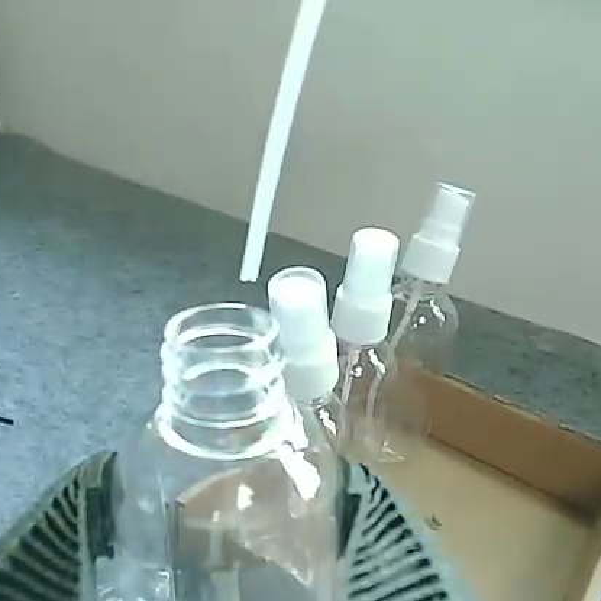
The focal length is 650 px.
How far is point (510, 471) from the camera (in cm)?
33.9
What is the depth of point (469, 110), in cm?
43.6
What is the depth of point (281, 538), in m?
0.11
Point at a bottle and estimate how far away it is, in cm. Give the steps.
Position in the image: (228, 481)
Edge pixels: (115, 501), (335, 498)
Span in pixels = sqrt((335 - 115)**2 + (501 - 498)**2) = 220 px
Physical span ~ 3.7 cm
Distance = focal length * physical span / span in pixels = 650 * 3.7 / 220 = 10.9 cm
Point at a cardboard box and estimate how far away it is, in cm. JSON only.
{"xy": [527, 500], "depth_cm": 32.8}
